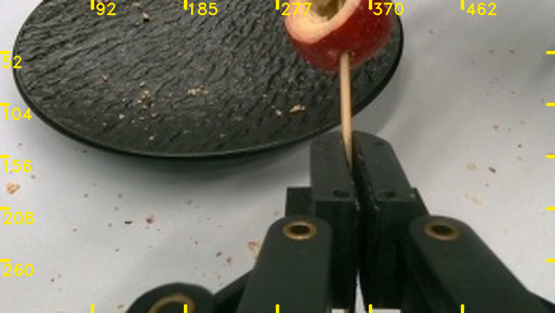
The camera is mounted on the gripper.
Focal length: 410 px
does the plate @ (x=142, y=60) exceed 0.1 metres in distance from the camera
Yes
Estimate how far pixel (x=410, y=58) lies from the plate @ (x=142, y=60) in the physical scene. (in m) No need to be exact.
0.16
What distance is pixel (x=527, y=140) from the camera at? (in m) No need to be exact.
0.19
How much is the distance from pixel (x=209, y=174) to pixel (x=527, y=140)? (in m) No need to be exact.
0.16
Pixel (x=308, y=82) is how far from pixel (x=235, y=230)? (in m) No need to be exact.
0.08
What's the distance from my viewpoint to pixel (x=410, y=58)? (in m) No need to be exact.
0.24
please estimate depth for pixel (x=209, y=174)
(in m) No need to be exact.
0.19
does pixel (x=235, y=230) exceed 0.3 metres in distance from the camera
No
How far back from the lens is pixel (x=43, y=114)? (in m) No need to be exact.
0.18
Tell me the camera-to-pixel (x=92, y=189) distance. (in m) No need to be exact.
0.18
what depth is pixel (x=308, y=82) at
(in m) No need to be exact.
0.21
